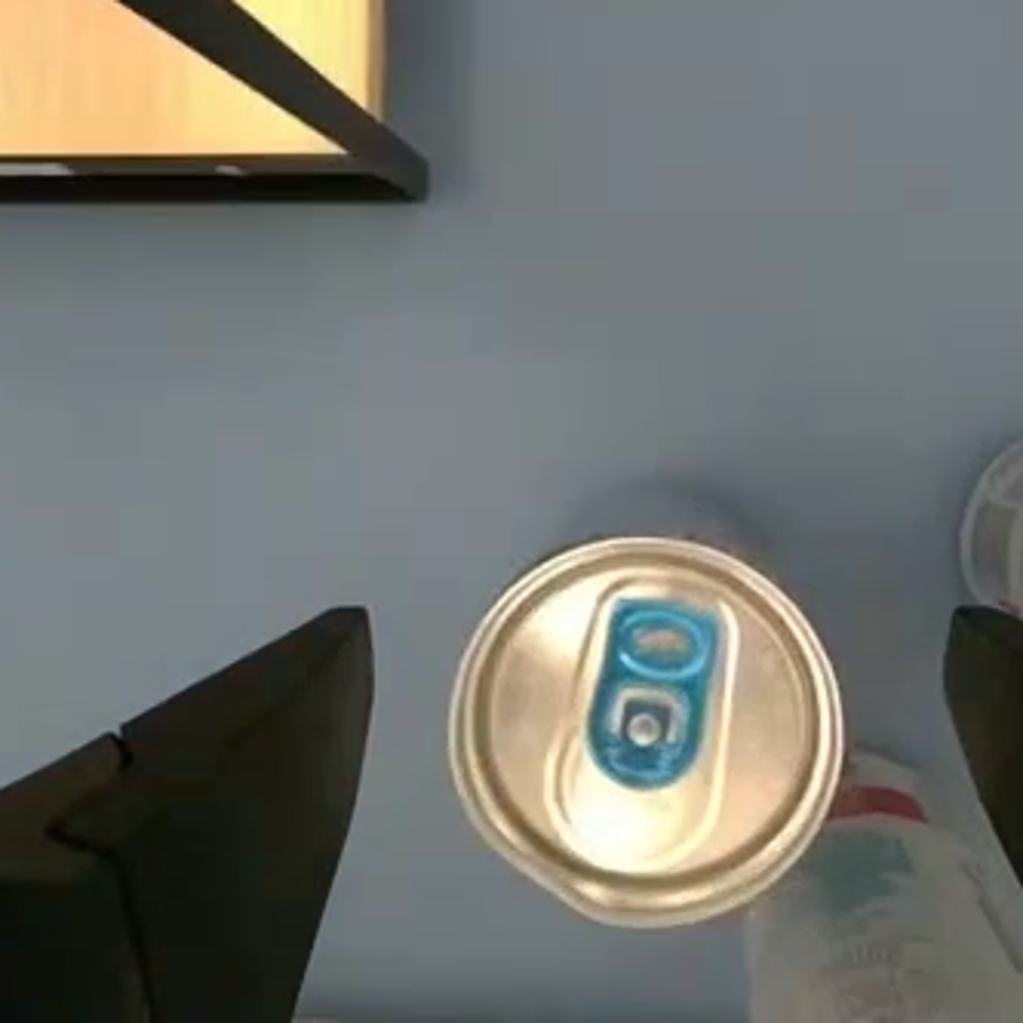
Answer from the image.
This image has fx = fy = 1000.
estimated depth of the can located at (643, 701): 11.9cm
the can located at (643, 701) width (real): 4.5cm
